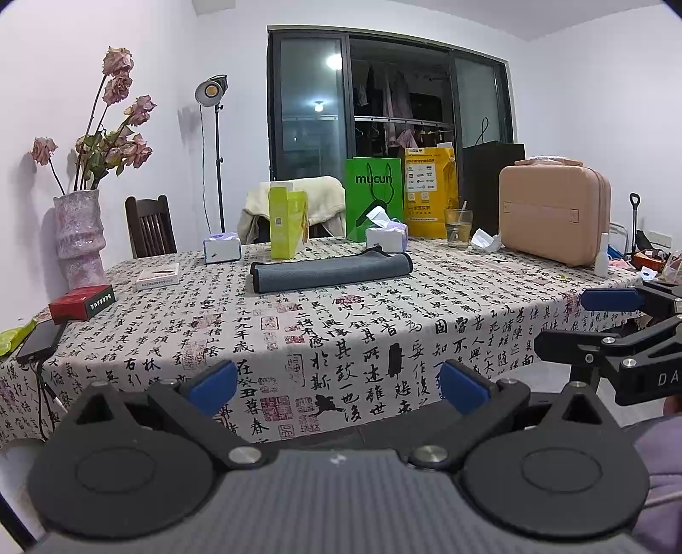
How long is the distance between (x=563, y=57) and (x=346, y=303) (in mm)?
4197

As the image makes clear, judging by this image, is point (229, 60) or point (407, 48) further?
point (407, 48)

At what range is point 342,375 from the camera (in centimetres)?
36.5

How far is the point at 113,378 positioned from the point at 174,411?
33.5 centimetres

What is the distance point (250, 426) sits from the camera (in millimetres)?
352

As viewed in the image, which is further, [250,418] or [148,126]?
[148,126]

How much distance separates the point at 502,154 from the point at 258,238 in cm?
133.4

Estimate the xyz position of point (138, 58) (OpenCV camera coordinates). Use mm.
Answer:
(-876, -984, 910)

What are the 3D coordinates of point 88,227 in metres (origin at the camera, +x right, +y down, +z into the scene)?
(-0.571, -0.129, 0.549)

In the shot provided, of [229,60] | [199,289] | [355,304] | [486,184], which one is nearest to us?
[355,304]

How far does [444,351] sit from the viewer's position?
1.289 ft

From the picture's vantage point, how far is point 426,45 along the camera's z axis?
7.379 feet

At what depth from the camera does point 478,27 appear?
7.203 feet

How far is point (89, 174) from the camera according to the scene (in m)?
0.54

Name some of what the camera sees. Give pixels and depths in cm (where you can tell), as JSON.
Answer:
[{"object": "glass", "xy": [458, 228]}, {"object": "green bag", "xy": [374, 196], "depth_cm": 97.7}, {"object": "calligraphy-print cloth", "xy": [384, 324], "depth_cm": 38.9}, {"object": "grey towel", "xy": [330, 271], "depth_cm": 55.5}, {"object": "vase", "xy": [79, 239], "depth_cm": 53.1}, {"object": "yellow-green box", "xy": [288, 224], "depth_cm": 76.8}]

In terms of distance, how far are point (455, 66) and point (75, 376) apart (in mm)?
3359

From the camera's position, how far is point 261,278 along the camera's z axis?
520 mm

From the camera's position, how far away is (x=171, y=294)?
1.804 feet
